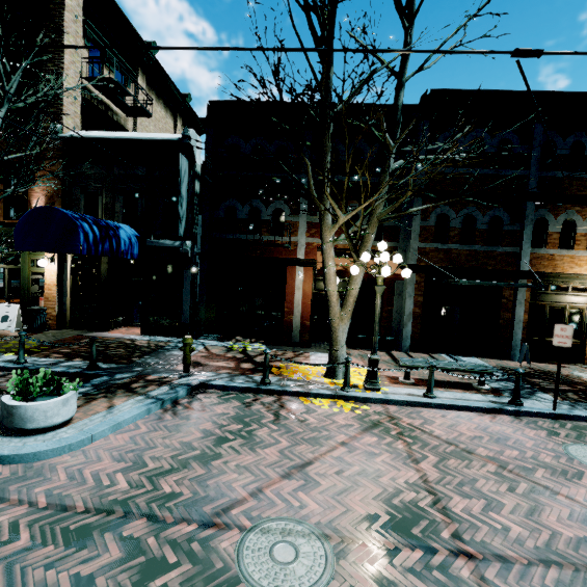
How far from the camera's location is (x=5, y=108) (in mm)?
9719

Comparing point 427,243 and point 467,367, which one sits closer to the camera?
point 467,367

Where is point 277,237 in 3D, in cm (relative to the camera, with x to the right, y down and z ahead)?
(-65, -228, 1353)

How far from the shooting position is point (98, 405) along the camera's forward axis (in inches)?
255

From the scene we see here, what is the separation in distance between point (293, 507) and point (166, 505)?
61.9 inches

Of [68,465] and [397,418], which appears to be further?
[397,418]

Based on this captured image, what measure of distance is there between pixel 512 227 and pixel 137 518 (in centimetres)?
1431

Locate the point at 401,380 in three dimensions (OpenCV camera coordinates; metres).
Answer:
(2.96, 2.40, 9.21)

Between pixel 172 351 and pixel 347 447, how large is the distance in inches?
277

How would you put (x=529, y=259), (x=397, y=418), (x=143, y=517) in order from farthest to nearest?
(x=529, y=259), (x=397, y=418), (x=143, y=517)

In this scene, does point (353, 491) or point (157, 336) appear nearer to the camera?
point (353, 491)

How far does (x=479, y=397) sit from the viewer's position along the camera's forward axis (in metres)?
8.36

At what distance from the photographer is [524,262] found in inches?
491

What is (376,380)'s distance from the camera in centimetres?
829

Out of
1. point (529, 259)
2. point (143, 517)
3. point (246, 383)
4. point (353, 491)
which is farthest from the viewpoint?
point (529, 259)

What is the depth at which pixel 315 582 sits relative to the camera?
3.20 meters

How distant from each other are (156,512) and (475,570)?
356 centimetres

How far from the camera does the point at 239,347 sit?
12033 mm

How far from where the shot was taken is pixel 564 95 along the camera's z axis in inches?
468

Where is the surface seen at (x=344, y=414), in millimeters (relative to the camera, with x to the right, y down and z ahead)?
(1083, 2588, 7156)

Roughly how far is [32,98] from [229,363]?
1037cm

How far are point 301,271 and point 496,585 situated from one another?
11.0 meters

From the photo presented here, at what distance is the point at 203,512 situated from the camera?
13.1 feet
